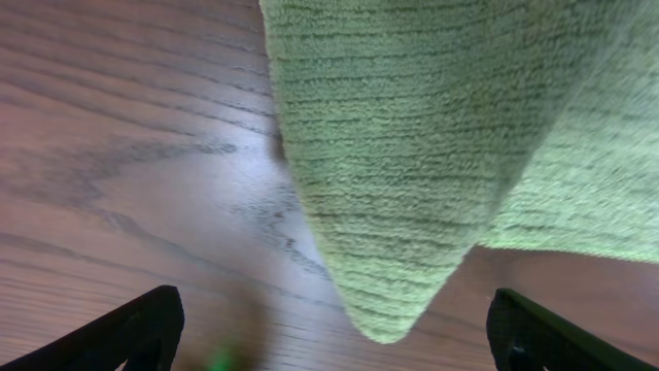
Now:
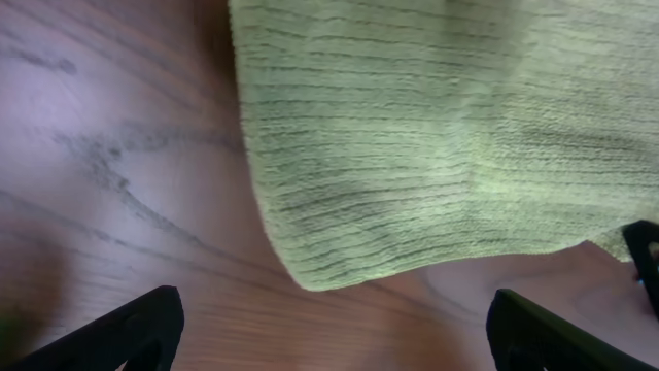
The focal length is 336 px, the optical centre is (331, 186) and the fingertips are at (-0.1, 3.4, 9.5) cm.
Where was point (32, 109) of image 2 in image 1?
[212, 191]
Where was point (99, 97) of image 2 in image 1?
[256, 169]
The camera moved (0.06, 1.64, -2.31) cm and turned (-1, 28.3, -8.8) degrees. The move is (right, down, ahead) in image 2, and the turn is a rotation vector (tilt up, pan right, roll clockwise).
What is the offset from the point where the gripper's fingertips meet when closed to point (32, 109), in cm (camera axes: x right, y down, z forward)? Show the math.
Same point in image 1: (212, 191)
Lens distortion: small
Corrected for the turn = (212, 191) rotated by (1, -28.3, 8.8) degrees = (-37, 144)
Parallax in x = -37 − 32 = -69 px
Pixels from centre = -37 − 331 = -368 px
Depth = (focal length × move right − pixels from centre × move ahead) ÷ parallax = (336 × 0.06 − (-368) × (-2.31)) ÷ (-69) = (20.16 − 850.08) ÷ (-69) = -829.92 ÷ (-69) = 12.0 cm
Right of the camera ≈ -10.9 cm
Down from the camera ≈ -2.8 cm
From the fingertips = (right, down, depth) − fingertips = (-10.9, -2.8, 12.0) − (-0.1, 3.4, 9.5) = (-10.8, -6.2, 2.5) cm
Would closing now pinch that exact spot? no
